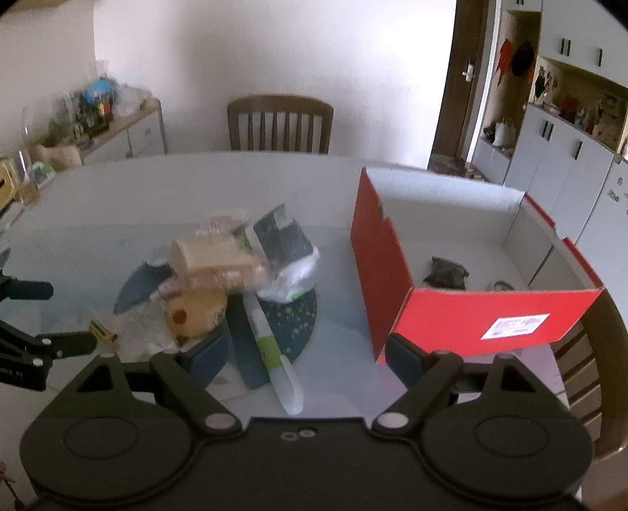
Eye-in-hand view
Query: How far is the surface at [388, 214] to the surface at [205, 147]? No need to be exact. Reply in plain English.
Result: Measured in 3D, the distance from the surface at [388, 214] to the surface at [205, 147] is 1149 millimeters.
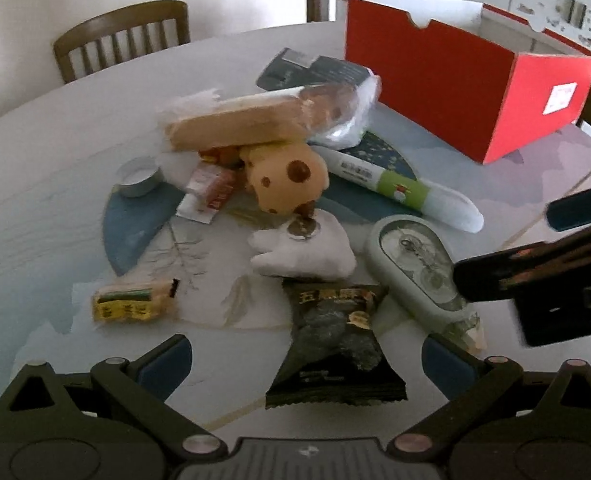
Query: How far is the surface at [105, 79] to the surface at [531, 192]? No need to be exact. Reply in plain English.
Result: Measured in 3D, the distance from the surface at [105, 79] to the surface at [531, 192] is 585 millimeters.
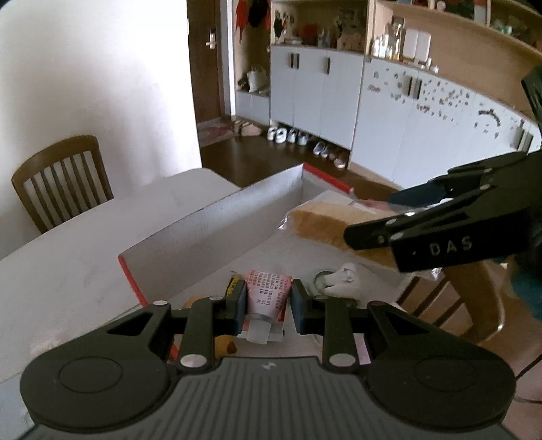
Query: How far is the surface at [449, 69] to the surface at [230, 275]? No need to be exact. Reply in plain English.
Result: Measured in 3D, the distance from the surface at [449, 69] to the surface at [230, 275] is 1977 millimeters.
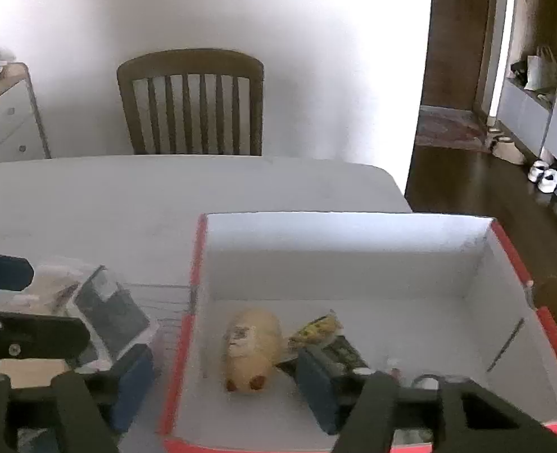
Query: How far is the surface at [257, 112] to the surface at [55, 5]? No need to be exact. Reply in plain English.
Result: Measured in 3D, the distance from the surface at [257, 112] to the surface at [55, 5] is 723 millimeters.
